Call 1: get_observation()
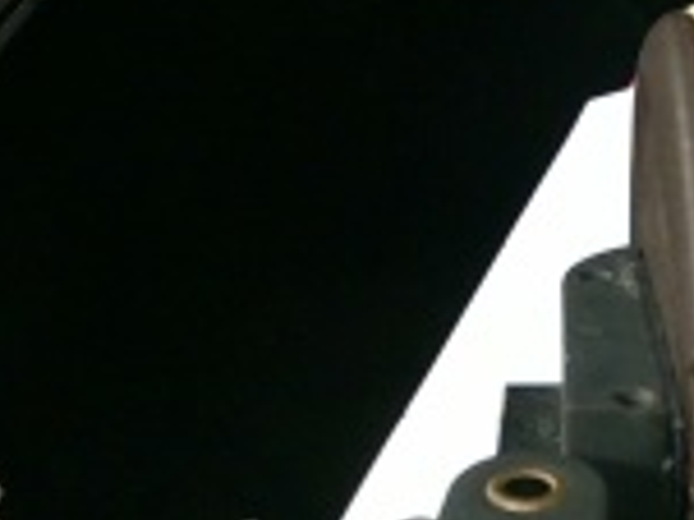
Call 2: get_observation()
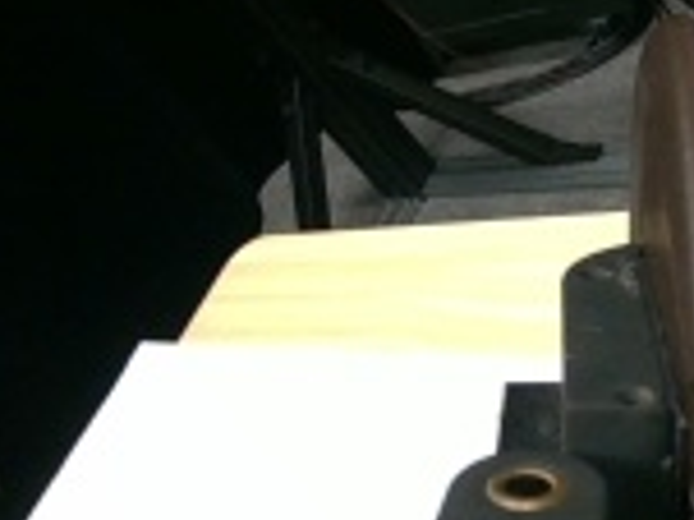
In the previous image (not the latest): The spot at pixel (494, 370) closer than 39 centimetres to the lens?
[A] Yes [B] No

B

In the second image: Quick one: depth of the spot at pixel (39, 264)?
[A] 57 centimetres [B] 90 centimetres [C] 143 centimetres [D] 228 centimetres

C

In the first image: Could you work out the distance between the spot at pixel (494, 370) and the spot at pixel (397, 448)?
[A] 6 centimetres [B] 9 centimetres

B

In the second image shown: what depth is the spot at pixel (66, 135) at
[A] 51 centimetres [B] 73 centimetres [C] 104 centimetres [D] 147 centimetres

D

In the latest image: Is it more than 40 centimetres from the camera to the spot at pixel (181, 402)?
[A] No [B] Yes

B

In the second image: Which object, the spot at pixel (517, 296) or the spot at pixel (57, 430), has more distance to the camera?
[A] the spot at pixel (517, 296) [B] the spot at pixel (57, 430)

B

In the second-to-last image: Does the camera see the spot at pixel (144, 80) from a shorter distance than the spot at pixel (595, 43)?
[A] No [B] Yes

B

